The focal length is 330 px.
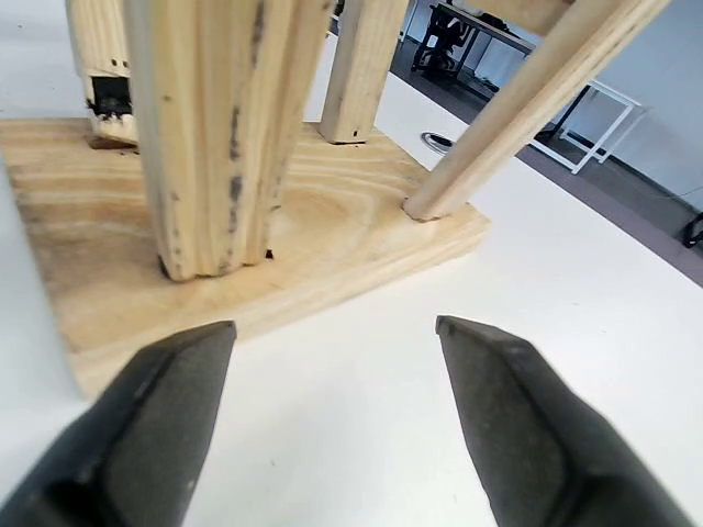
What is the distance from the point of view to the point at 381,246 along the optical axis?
0.186 meters

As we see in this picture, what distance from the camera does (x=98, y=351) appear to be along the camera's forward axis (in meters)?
0.108

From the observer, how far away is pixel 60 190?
0.146 m

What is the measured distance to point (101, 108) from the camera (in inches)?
6.41

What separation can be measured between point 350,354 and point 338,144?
0.173 metres

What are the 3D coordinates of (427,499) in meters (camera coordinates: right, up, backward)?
(0.029, -0.079, -0.124)

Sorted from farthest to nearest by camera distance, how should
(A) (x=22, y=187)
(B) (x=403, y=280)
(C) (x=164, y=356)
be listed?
(B) (x=403, y=280)
(A) (x=22, y=187)
(C) (x=164, y=356)

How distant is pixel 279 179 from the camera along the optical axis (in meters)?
0.128

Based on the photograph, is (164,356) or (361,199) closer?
(164,356)

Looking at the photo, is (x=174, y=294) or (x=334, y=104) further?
(x=334, y=104)

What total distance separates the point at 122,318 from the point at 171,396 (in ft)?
0.219

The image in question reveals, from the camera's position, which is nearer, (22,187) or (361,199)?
(22,187)

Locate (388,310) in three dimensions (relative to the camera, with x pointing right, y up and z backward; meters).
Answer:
(0.022, -0.013, -0.184)

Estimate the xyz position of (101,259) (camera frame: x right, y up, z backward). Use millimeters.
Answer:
(-95, 11, -129)

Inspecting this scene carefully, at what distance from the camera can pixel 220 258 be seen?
13.6 centimetres

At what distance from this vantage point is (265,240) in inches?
5.67

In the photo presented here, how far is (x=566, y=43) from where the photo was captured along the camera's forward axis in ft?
0.457

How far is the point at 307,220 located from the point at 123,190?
0.087 meters

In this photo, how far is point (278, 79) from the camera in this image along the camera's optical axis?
0.331 ft

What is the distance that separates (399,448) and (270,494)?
51mm

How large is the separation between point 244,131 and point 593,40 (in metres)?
0.145

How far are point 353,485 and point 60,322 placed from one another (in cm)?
11.3

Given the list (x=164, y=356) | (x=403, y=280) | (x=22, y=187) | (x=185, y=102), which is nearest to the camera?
(x=164, y=356)
